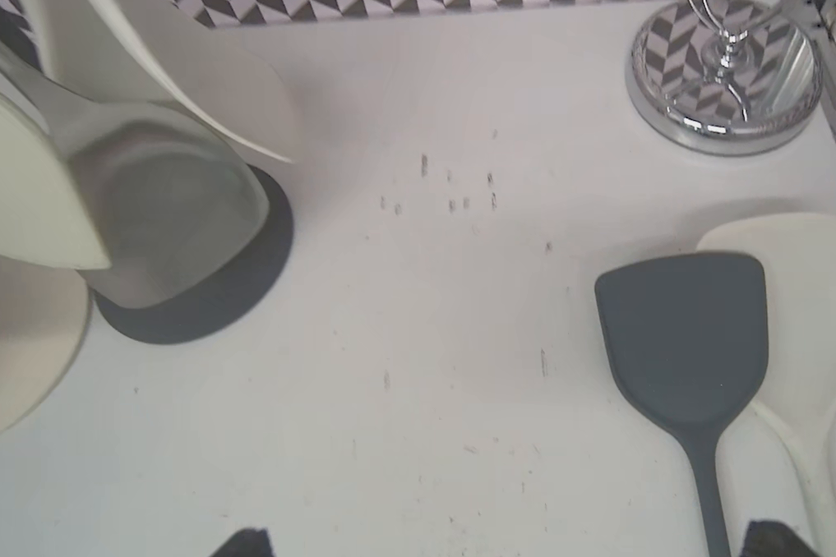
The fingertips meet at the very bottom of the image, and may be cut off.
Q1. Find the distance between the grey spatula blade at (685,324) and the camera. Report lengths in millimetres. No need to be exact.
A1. 302 millimeters

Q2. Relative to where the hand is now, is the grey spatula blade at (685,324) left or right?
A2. right

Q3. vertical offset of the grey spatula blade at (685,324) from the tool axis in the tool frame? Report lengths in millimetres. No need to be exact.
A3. 90 millimeters down

